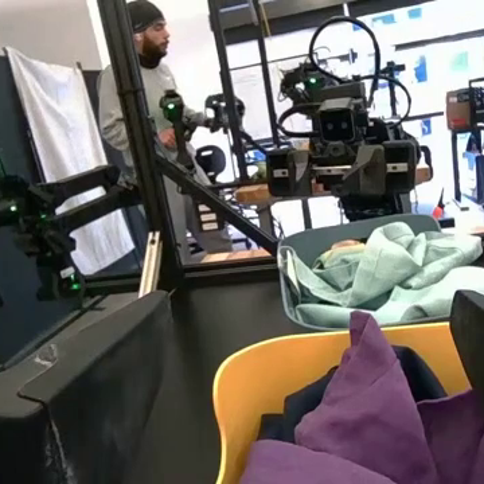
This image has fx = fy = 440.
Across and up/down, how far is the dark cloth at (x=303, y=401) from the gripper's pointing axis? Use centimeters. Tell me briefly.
You'd move 0.1 centimetres right and 11.6 centimetres down.
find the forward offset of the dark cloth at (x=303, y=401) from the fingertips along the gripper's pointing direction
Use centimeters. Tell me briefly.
About 10.5 centimetres, forward only.
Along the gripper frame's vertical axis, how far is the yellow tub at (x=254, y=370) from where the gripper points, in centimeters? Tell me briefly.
Shift 11.1 centimetres down.
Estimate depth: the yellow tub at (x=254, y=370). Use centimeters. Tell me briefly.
Its depth is about 26.6 centimetres.
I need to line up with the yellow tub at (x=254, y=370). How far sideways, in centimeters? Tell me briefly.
Roughly 2.7 centimetres left for the yellow tub at (x=254, y=370).
